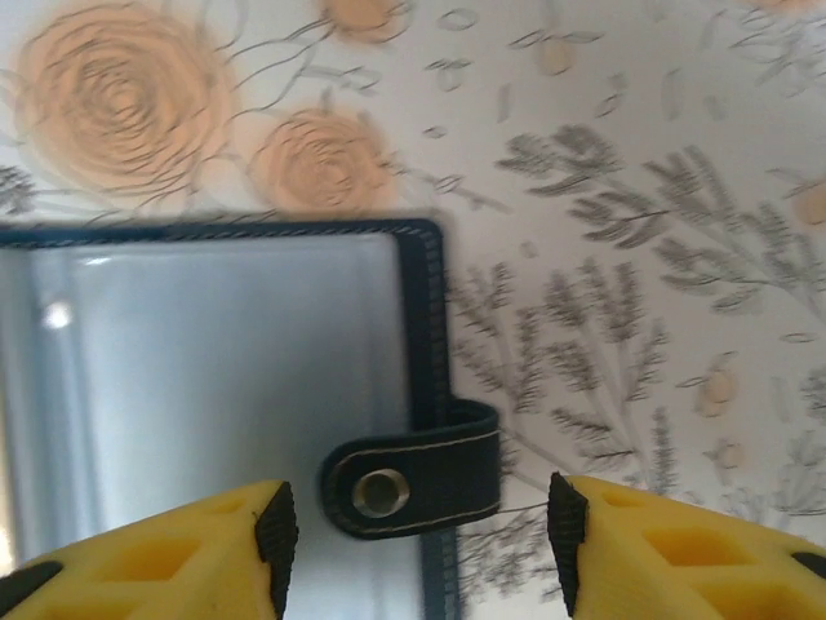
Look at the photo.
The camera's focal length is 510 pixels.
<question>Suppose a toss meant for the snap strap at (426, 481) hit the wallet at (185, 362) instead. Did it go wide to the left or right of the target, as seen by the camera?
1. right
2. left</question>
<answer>2. left</answer>
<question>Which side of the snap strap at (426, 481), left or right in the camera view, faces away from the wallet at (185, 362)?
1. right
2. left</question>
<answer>1. right</answer>
